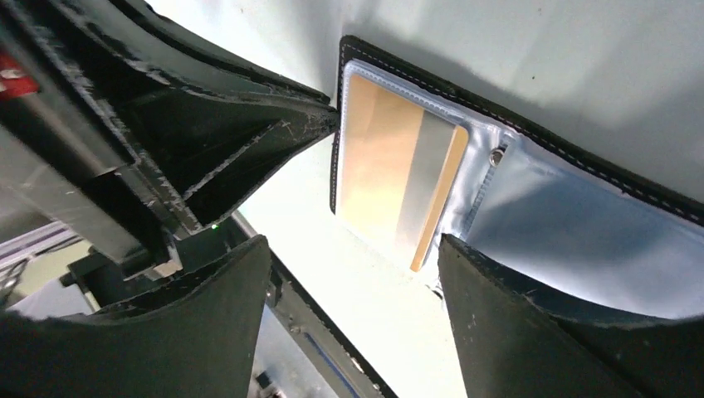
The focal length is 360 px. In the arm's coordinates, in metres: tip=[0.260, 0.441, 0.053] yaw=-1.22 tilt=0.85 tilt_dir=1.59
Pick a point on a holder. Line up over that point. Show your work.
Holder: pixel (580, 224)
Spot straight below the gripper: (397, 213)
Gap right in the image ≈ 0.068 m
Gap up in the image ≈ 0.036 m (as if seen from straight overhead; perspective puts the point's pixel below the landing spot)
Image right, in the arm's axes = (cos(yaw), sin(yaw)) = (cos(-1.22), sin(-1.22)) = (0.344, -0.939)
Image up, in the arm's axes = (-sin(yaw), cos(yaw)) = (0.939, 0.344)
Move = gap right · image right + gap up · image up = 0.068 · (0.344, -0.939) + 0.036 · (0.939, 0.344) = (0.057, -0.051) m
Target = tip + move = (0.260, 0.441) + (0.057, -0.051) = (0.317, 0.390) m
Distance to move = √(0.057² + (-0.051)²) = 0.076 m
Lined up before moving (within 0.02 m)? 0.076 ≥ 0.02, so no
